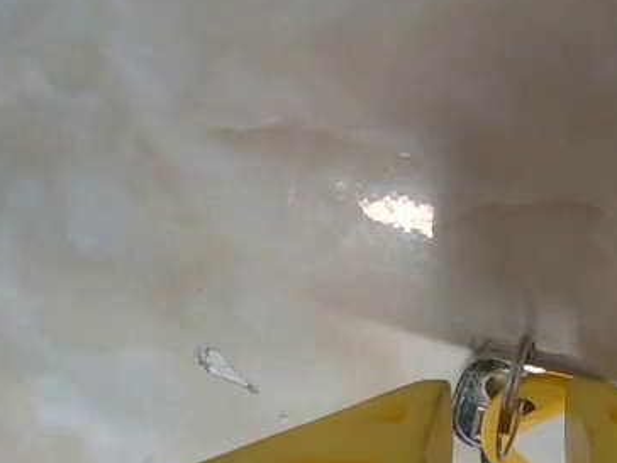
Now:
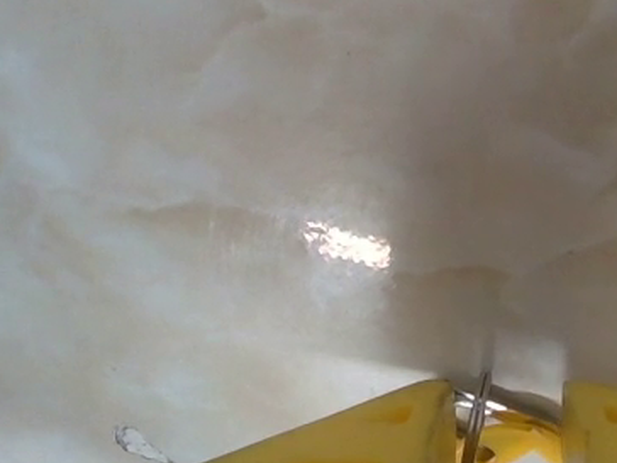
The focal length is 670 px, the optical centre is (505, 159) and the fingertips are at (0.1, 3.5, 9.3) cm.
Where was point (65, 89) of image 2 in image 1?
[161, 3]
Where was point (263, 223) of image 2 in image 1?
[351, 147]
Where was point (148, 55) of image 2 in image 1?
out of view
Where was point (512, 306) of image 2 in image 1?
[603, 244]
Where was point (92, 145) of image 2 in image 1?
[185, 61]
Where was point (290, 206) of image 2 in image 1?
[380, 129]
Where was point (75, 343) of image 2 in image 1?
[163, 262]
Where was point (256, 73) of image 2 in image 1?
out of view
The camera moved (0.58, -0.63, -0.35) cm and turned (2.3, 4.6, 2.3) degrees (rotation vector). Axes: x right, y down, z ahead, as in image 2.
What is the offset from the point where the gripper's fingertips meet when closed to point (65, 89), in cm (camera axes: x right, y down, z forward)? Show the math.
In image 1: (161, 3)
Lens distortion: small
Without the rotation = (161, 3) rotated by (-2.3, -4.6, -2.3) degrees = (87, 40)
Shift in y = 40 - 89 = -49 px
Pixels from centre = 40 - 159 = -119 px
Depth = (focal length · move down - pixels from centre · move ahead) / shift = (670 · (-0.63) - (-119) · (-0.35)) / (-49) = (-422.1 - 41.65) / (-49) = -463.75 / (-49) = 9.5 cm
Right of the camera = (x - centre x) · depth / focal length = (65 - 505) · 9.5 / 670 = -6.2 cm
Down from the camera = (y - centre y) · depth / focal length = (89 - 159) · 9.5 / 670 = -1.0 cm
From the fingertips = (right, down, depth) - fingertips = (-6.2, -1.0, 9.5) - (0.1, 3.5, 9.3) = (-6.3, -4.5, 0.2) cm
Between the fingers? no
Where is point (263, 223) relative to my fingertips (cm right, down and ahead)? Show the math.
In image 1: (351, 147)
Lens distortion: small
Without the rotation = (351, 147) rotated by (-2.3, -4.6, -2.3) degrees = (293, 181)
Shift in y = 181 - 223 = -42 px
Pixels from centre = 181 - 159 = 22 px
Depth = (focal length · move down - pixels from centre · move ahead) / shift = (670 · (-0.63) - 22 · (-0.35)) / (-42) = (-422.1 - (-7.7)) / (-42) = -414.4 / (-42) = 9.9 cm
Right of the camera = (x - centre x) · depth / focal length = (263 - 505) · 9.9 / 670 = -3.6 cm
Down from the camera = (y - centre y) · depth / focal length = (223 - 159) · 9.9 / 670 = 0.9 cm
From the fingertips = (right, down, depth) - fingertips = (-3.6, 0.9, 9.9) - (0.1, 3.5, 9.3) = (-3.7, -2.6, 0.6) cm
Between the fingers? no
